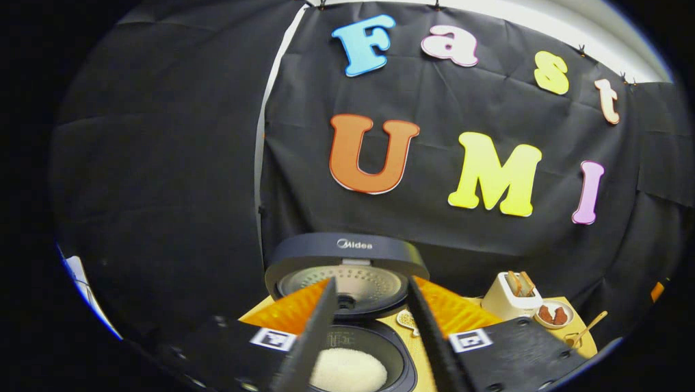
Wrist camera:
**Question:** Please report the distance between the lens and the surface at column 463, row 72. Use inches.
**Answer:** The depth is 23.3 in.

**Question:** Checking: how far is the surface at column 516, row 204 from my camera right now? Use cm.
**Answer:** That's 58.6 cm.

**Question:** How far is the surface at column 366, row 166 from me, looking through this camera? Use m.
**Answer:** I'd say 0.753 m.

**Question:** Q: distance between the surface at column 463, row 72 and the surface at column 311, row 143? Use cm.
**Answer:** About 64.5 cm apart.

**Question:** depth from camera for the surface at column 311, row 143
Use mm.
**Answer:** Around 784 mm.

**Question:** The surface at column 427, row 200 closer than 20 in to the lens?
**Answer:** nope

